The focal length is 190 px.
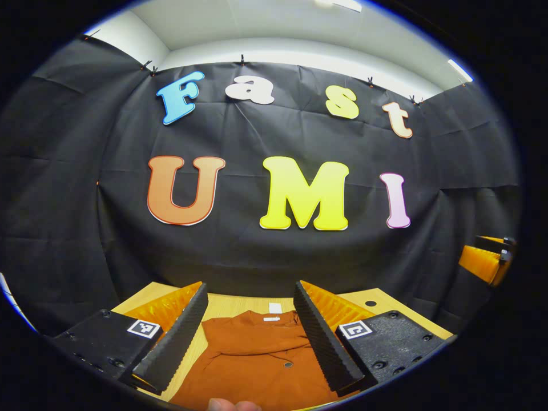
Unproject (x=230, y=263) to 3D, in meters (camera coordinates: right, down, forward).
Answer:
(-0.170, 0.265, 0.685)

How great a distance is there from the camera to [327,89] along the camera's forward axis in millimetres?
765

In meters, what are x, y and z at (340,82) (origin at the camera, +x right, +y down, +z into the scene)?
(0.408, -0.802, 0.777)

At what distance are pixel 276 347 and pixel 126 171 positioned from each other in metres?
0.949

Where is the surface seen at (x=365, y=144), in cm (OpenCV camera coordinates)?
(45.2, -33.6, 77.4)

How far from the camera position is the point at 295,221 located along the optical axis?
2.344ft

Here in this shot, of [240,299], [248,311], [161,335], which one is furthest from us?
[240,299]

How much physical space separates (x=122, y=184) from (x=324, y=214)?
2.929 feet

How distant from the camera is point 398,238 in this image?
78.2 centimetres

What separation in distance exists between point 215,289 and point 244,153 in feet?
2.234

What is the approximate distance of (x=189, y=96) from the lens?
0.657 m

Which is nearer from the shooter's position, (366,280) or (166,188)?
(166,188)

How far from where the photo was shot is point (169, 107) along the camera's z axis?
645 mm

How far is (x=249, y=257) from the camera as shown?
69.3cm

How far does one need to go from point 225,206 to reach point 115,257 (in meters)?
0.623

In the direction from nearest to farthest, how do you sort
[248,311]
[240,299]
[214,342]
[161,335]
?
[161,335] → [214,342] → [248,311] → [240,299]

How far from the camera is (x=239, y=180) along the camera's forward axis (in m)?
0.690

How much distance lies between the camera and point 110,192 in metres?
0.581

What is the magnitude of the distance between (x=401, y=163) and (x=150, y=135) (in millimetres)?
1265

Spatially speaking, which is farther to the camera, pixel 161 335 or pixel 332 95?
pixel 332 95

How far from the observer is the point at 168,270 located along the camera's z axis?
0.675 metres

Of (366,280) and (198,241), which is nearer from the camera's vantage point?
(198,241)

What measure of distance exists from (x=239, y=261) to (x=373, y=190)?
0.692 m
